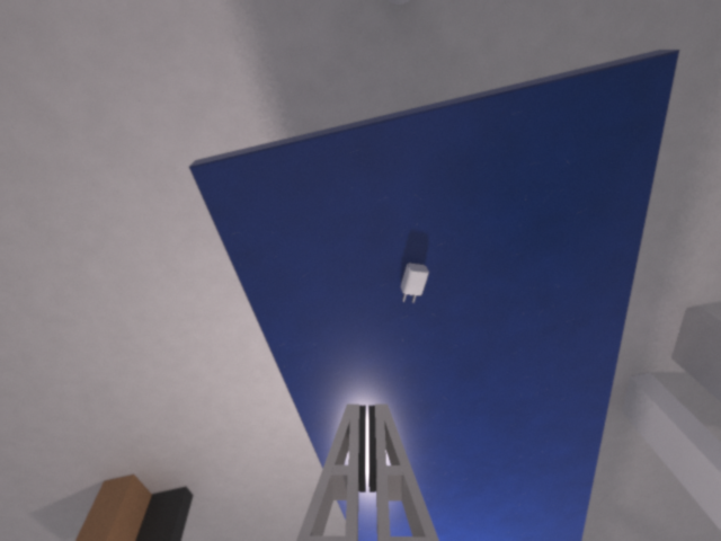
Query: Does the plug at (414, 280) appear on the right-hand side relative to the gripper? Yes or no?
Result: Yes
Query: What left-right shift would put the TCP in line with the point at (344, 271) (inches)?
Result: Left by 1.0 in
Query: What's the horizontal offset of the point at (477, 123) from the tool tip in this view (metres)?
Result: Right by 0.114 m
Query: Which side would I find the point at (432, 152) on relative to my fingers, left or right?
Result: Right
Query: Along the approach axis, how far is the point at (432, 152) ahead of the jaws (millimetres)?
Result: 326 mm
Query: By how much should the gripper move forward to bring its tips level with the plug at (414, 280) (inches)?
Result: 11.9 in
